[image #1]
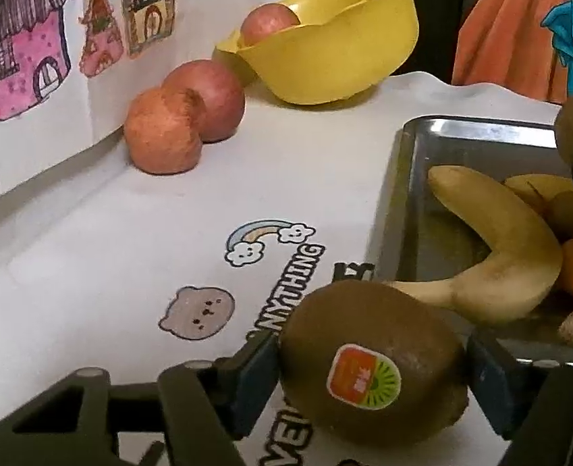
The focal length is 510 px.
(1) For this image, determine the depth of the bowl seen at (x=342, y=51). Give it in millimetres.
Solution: It's roughly 417 mm from the lens.
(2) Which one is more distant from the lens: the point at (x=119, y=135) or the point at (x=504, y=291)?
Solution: The point at (x=119, y=135) is farther.
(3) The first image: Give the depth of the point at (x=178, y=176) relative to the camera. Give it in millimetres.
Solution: 358 mm.
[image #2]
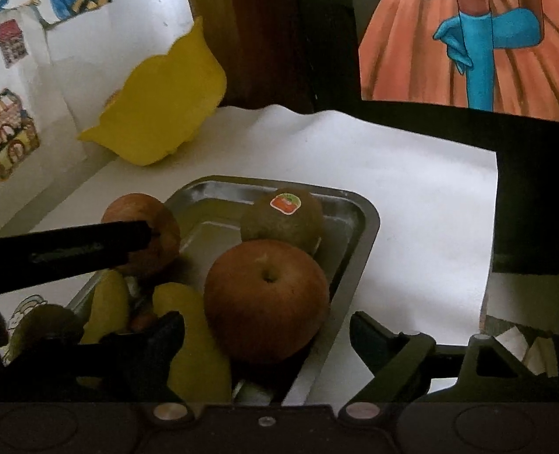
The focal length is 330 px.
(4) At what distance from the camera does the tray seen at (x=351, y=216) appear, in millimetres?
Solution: I'd say 284 mm.
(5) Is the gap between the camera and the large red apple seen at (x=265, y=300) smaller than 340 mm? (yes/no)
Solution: Yes.
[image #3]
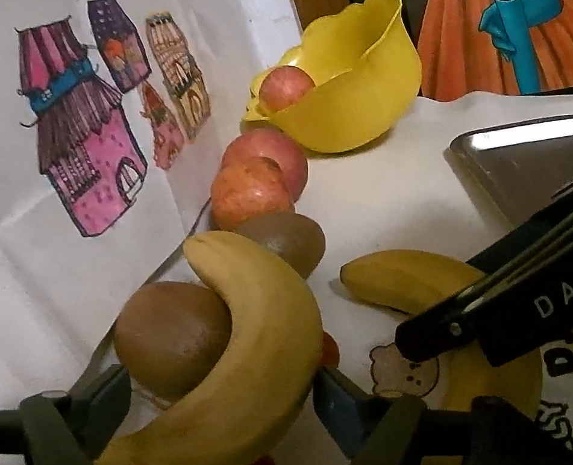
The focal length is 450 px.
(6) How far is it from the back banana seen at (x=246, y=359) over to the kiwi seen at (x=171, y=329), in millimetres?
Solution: Best guess: 53 mm.
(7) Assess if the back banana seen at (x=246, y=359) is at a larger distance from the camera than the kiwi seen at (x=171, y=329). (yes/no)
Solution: No.
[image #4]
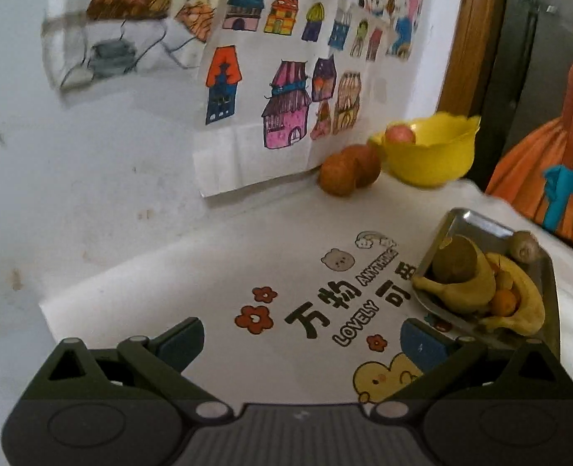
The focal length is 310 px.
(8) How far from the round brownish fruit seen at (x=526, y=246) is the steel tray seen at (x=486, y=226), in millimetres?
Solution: 97 mm
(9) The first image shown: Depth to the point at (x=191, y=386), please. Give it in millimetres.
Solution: I'd estimate 96 mm.
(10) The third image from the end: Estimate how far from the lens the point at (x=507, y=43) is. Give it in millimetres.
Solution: It's 496 mm away.
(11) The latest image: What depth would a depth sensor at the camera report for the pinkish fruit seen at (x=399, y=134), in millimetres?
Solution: Somewhere near 535 mm.
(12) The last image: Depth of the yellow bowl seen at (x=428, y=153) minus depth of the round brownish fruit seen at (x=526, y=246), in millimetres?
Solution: 106 mm more distance.
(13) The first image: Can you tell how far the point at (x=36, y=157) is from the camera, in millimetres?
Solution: 274 mm, roughly.
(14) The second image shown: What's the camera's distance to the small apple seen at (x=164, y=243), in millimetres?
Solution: Depth: 235 mm.
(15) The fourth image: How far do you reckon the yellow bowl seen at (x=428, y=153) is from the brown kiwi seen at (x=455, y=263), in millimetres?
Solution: 250 mm or so.
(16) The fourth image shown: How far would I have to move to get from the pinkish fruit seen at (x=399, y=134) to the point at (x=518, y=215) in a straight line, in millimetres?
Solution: About 324 mm.
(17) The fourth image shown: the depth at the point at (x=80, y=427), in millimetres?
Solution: It's about 43 mm away.
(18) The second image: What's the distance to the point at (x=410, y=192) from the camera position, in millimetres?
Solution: Roughly 316 mm.
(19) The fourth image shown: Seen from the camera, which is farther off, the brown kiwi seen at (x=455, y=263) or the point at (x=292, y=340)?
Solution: The brown kiwi seen at (x=455, y=263) sits farther back.
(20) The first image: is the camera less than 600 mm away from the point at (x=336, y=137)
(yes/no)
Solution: Yes.
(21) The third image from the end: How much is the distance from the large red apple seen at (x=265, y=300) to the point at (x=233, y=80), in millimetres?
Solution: I get 451 mm.
